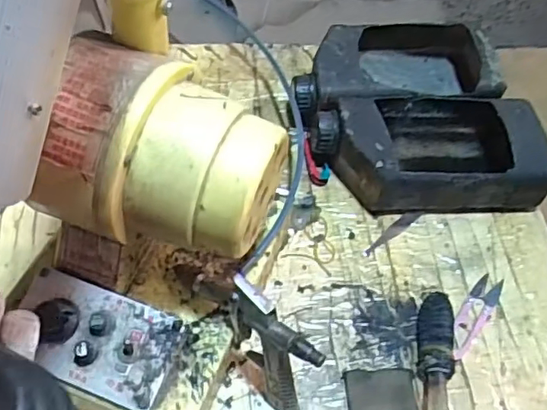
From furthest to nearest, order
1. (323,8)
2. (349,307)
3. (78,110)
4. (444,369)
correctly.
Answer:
1. (323,8)
2. (349,307)
3. (444,369)
4. (78,110)

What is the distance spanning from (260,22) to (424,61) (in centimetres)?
83.9

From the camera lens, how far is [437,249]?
54.9 cm

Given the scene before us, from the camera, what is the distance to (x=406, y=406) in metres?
0.452

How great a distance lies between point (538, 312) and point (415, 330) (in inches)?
4.57

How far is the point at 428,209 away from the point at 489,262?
7.5 cm

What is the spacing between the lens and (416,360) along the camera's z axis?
1.567 ft

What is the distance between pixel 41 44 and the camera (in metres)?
0.205

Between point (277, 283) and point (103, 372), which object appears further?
point (277, 283)

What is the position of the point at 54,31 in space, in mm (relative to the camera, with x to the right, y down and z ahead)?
(-79, -63, 208)

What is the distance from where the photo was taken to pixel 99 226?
0.350m

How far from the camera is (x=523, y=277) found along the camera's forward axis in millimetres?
538

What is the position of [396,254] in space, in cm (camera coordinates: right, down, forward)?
(11.5, 4.7, 53.9)

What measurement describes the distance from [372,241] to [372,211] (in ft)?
0.114

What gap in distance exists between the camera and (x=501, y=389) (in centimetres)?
47.2

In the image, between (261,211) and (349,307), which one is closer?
(261,211)

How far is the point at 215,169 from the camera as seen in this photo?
1.086 ft

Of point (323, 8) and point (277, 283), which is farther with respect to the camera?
point (323, 8)

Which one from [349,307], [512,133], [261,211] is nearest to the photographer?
[261,211]

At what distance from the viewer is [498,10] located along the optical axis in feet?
5.171

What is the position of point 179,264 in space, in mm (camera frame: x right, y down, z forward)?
(-74, 46, 452)

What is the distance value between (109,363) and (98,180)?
0.135 metres

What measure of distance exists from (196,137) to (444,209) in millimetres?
317
